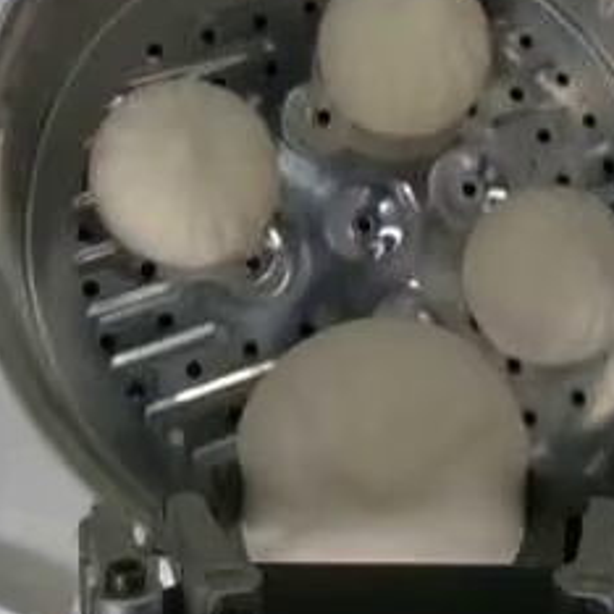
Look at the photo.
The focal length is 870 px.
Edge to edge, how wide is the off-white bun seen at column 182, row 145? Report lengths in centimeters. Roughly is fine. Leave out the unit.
7
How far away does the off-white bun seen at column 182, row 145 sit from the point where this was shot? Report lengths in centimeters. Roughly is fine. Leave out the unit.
33
